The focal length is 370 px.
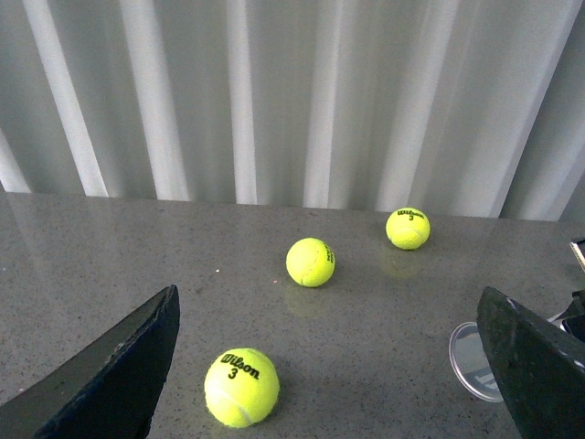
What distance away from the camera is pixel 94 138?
2.048 ft

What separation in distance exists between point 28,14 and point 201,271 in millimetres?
446

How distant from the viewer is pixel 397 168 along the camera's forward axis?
0.661 metres

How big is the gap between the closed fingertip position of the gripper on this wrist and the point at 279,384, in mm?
275

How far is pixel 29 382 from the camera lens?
1.182 ft

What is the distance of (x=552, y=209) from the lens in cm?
69.8

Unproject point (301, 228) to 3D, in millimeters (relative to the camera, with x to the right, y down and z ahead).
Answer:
(16, 6, 642)

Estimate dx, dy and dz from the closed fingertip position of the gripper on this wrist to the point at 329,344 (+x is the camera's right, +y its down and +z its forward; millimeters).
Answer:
(35, 118, 323)

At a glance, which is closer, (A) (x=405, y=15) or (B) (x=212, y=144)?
(A) (x=405, y=15)

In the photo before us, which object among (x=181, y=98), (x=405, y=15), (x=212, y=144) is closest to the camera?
(x=405, y=15)

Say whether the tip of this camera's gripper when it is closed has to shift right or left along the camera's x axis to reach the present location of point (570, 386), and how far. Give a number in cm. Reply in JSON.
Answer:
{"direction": "right", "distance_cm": 4.5}

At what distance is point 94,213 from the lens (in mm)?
643

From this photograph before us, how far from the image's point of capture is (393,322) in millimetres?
461

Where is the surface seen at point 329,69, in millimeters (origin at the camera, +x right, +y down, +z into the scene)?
(58, -241, 564)

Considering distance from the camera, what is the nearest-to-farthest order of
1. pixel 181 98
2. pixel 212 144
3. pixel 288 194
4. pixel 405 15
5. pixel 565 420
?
1. pixel 565 420
2. pixel 405 15
3. pixel 181 98
4. pixel 212 144
5. pixel 288 194

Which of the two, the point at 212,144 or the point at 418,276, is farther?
the point at 212,144

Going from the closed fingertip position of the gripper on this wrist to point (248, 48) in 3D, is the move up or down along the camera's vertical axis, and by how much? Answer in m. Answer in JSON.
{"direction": "up", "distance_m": 0.282}

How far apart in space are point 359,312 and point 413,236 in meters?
0.170

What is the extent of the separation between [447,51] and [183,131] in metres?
0.445

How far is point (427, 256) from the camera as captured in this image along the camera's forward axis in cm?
59.2

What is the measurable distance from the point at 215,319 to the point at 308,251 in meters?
0.145

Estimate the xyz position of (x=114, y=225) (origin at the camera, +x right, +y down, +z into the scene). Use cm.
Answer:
(-30.0, 0.1, 61.5)

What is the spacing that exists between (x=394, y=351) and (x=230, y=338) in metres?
0.190

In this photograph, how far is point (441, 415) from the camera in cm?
35.7

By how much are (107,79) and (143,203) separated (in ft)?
0.723

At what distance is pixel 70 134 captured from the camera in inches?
24.74

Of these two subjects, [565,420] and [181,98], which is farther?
[181,98]
